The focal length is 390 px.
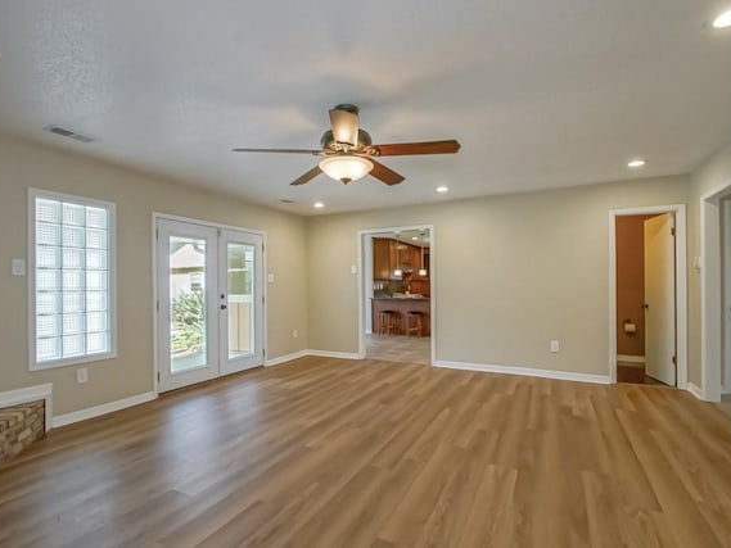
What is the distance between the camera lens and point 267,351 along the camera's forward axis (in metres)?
6.00

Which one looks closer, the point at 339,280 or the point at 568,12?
the point at 568,12

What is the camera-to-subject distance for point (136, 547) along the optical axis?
1.85m

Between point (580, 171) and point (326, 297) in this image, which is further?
point (326, 297)

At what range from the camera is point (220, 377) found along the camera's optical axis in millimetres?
5175

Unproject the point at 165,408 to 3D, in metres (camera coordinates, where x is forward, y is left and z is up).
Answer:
(3.94, 2.05, -1.38)

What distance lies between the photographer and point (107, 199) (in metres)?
3.86

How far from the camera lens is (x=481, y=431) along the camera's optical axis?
3350 mm

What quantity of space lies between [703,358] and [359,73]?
456cm

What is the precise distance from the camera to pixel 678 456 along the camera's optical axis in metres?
2.91

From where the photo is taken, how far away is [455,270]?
5.84 meters

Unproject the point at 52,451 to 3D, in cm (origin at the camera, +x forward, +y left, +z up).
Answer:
(292, 240, -136)

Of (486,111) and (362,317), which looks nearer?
(486,111)

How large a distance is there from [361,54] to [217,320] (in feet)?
13.2

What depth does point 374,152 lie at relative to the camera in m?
2.63

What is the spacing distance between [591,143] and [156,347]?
15.8 ft

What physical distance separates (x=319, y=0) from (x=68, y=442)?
3643mm

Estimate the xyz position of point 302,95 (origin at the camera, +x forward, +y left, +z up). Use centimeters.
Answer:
(251, 41, 114)

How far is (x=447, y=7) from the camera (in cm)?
176

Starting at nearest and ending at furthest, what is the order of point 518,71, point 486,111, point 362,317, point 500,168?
1. point 518,71
2. point 486,111
3. point 500,168
4. point 362,317

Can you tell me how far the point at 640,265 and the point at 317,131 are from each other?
5.77m

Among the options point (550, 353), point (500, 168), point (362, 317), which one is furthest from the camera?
point (362, 317)

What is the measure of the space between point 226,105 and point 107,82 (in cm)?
70
